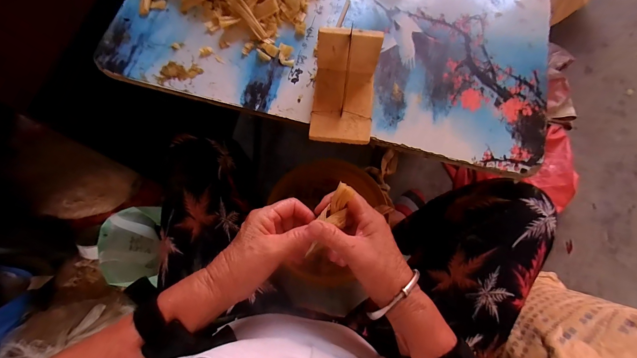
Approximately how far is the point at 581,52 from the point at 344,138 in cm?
120.7

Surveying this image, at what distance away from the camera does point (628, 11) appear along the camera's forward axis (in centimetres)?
107.5

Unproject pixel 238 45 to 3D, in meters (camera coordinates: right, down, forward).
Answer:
(-0.109, -0.183, 0.382)

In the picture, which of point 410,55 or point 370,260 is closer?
point 370,260

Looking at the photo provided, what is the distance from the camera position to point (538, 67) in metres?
0.381

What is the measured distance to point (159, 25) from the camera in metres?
0.391

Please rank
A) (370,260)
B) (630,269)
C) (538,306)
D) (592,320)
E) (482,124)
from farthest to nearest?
(630,269) → (538,306) → (592,320) → (482,124) → (370,260)

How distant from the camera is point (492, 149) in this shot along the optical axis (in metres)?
0.349

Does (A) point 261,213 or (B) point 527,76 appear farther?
(B) point 527,76

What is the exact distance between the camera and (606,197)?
2.662 feet

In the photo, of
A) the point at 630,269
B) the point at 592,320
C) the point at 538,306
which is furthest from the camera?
the point at 630,269

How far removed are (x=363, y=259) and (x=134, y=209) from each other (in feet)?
1.805

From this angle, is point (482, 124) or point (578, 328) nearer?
point (482, 124)

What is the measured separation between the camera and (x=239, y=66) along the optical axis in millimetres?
375

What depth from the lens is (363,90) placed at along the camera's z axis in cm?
35.3

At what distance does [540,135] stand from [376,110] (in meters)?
0.207

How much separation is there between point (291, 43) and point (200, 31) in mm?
127

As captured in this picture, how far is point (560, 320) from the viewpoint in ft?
1.654

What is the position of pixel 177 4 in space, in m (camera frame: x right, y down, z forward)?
(-0.199, -0.248, 0.396)

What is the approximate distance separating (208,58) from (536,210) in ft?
1.525

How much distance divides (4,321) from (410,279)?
2.351 feet

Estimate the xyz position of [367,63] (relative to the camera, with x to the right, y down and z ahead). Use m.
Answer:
(0.059, -0.141, 0.342)

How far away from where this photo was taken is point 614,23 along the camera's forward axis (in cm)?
107.0
